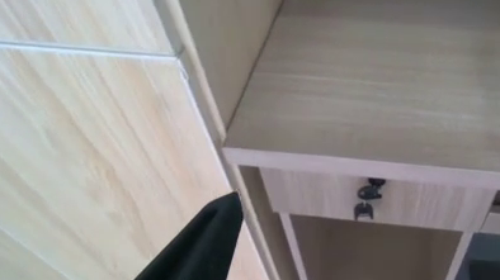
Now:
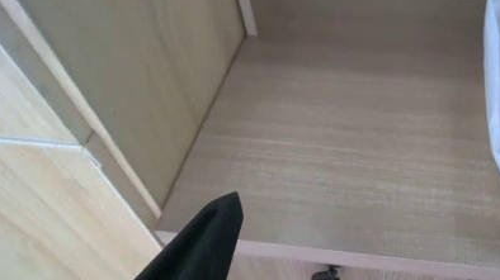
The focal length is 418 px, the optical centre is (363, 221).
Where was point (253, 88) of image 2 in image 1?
[297, 35]
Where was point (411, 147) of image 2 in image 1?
[442, 82]
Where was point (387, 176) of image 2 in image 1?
[422, 105]
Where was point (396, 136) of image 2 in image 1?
[428, 73]
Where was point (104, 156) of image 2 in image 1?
[191, 70]
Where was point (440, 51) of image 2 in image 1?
[464, 5]
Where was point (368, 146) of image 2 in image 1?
[404, 81]
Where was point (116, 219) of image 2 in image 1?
[188, 137]
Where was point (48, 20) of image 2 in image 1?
out of view
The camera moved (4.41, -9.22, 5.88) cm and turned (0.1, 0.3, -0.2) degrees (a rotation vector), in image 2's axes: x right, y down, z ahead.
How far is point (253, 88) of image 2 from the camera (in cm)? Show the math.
Same point in image 1: (297, 35)
Lens distortion: small
Without the rotation = (297, 35) rotated by (-0.1, -0.3, 0.2) degrees = (295, 35)
Parallax in y = 35 − 88 = -53 px
Pixels from centre = 35 − 221 = -186 px
Depth = (focal length × move down − pixels from centre × move ahead) / parallax = (418 × (-9.22) − (-186) × 5.88) / (-53) = (-3853.96 − (-1093.68)) / (-53) = -2760.28 / (-53) = 52.1 cm
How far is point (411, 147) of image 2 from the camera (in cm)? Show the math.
Same point in image 1: (442, 82)
Lens distortion: small
Without the rotation = (442, 82) rotated by (-0.1, -0.3, 0.2) degrees = (440, 83)
Parallax in y = 83 − 147 = -64 px
Pixels from centre = 83 − 221 = -138 px
Depth = (focal length × move down − pixels from centre × move ahead) / parallax = (418 × (-9.22) − (-138) × 5.88) / (-64) = (-3853.96 − (-811.44)) / (-64) = -3042.52 / (-64) = 47.5 cm
